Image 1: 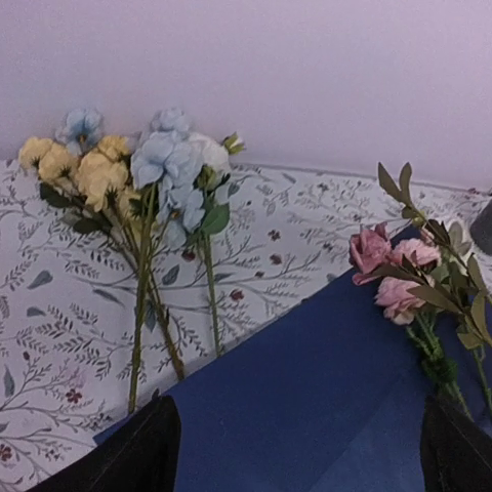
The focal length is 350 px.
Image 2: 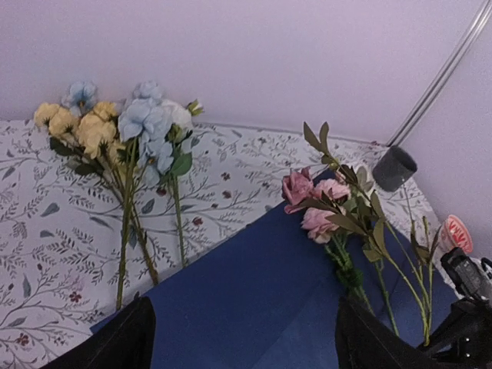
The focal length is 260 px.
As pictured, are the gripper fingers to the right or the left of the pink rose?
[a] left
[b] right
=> a
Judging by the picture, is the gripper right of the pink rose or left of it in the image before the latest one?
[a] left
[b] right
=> a
